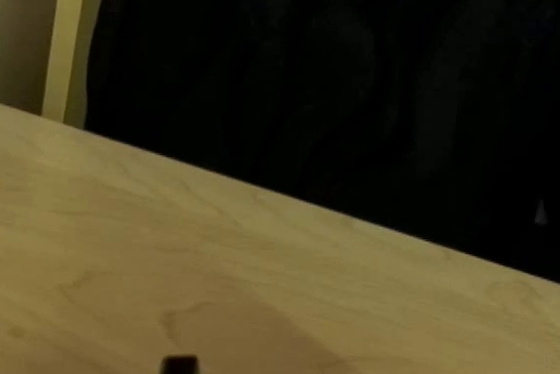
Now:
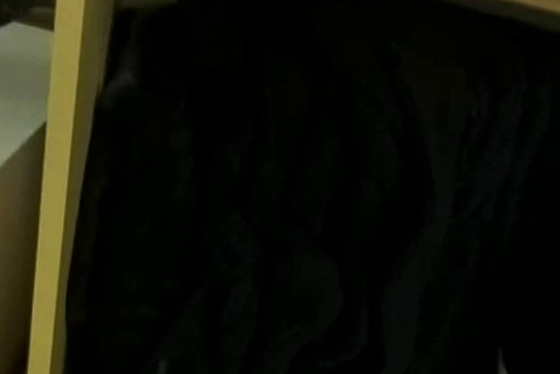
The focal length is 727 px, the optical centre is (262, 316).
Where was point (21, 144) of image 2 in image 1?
out of view
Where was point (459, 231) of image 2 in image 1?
[514, 21]
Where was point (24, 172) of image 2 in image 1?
out of view
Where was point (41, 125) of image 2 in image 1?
out of view
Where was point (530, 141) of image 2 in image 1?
out of view
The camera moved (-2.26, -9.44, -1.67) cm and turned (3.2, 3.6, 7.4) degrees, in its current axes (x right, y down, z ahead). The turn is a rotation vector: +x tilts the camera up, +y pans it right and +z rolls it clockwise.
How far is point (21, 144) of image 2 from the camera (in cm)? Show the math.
In image 1: out of view, so can't triangulate
Estimated depth ≈ 48.3 cm
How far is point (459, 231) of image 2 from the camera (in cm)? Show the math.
In image 1: (514, 21)
Lens distortion: small
Corrected for the turn = (514, 21) rotated by (-3.2, -3.6, -7.4) degrees = (424, 46)
Parallax in y = 46 − 231 = -185 px
Pixels from centre = 46 − 316 = -270 px
Depth = (focal length × move down − pixels from centre × move ahead) / parallax = (727 × (-9.44) − (-270) × (-1.67)) / (-185) = (-6862.88 − 450.9) / (-185) = -7313.78 / (-185) = 39.5 cm
